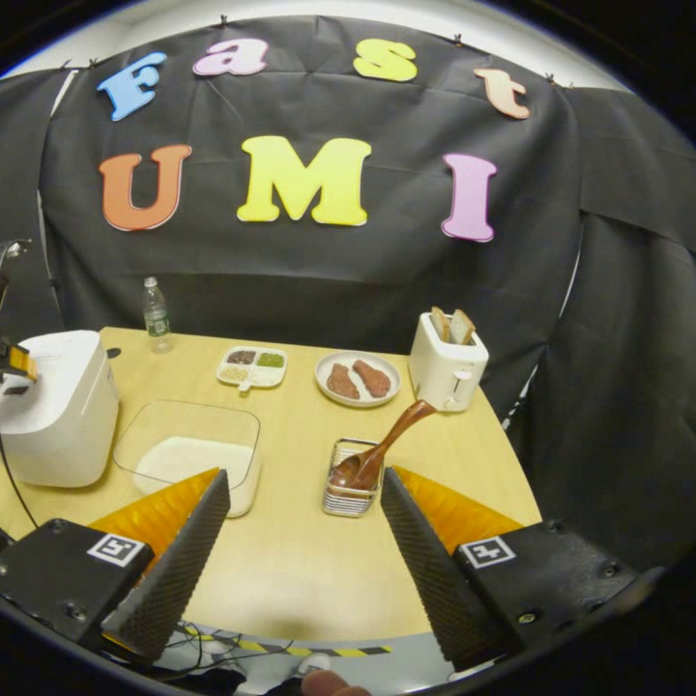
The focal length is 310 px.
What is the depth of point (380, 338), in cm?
95.7
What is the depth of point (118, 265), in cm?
82.2
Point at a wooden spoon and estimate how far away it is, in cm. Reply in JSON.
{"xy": [357, 472], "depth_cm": 40.1}
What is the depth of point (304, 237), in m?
0.825
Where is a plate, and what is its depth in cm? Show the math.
Pixel: (344, 356)
Opposite edges: (315, 370), (399, 387)
Size in pixels = √((399 - 315)² + (387 - 370)²) = 86 px
Actual size ≈ 20.7 cm
Distance from the camera = focal length × actual size / size in pixels = 310 × 20.7 / 86 = 74.6 cm
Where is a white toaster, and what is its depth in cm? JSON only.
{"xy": [447, 365], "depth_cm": 57.5}
